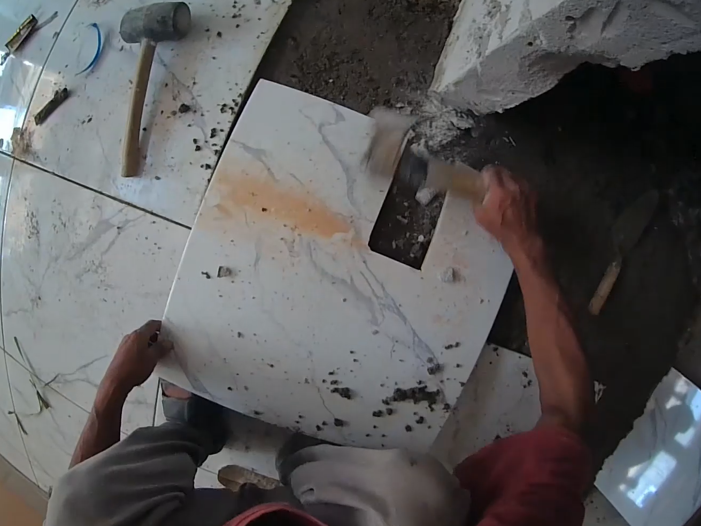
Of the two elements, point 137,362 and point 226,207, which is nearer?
point 137,362

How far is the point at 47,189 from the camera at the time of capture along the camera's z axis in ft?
1.395

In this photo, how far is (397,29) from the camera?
0.442m

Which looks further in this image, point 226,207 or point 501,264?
point 501,264

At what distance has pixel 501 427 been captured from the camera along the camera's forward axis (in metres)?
0.617

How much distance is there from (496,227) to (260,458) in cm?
60.8

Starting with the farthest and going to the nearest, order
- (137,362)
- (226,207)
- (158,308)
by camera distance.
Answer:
1. (158,308)
2. (226,207)
3. (137,362)

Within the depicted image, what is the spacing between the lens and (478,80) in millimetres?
304

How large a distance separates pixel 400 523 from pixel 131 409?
605 mm

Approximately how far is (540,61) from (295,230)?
37.5 cm

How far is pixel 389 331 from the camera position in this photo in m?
0.488

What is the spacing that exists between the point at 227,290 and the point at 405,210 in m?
0.295

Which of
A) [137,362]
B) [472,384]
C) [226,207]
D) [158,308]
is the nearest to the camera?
[137,362]

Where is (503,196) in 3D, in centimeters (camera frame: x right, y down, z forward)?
(19.8, -8.5, 38.7)

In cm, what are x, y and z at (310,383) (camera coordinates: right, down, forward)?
(-6.0, 18.4, 47.5)

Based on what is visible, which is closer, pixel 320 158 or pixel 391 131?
pixel 391 131

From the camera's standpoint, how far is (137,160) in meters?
0.433

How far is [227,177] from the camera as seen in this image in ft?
1.451

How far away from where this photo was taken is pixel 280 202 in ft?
1.486

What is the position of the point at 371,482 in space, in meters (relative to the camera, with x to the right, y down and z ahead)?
(0.020, 0.177, 0.224)

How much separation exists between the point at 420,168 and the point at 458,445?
567 millimetres

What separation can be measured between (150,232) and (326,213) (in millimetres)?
292

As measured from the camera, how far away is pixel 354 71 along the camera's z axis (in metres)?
0.457
